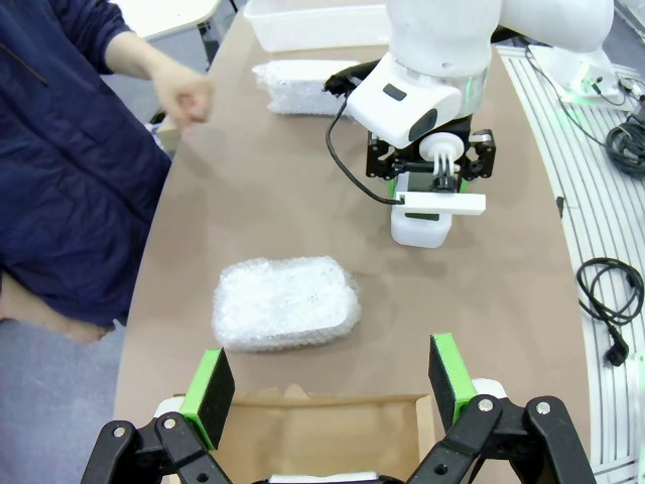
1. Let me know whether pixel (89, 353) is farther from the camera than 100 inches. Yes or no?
no
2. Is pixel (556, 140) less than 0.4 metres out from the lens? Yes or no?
no
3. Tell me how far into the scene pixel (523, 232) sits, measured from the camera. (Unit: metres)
Estimated at 0.437 metres.
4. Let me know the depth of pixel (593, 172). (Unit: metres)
Maybe 0.611 metres.
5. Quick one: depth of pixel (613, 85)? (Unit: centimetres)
The camera is 68.2 centimetres from pixel (613, 85).
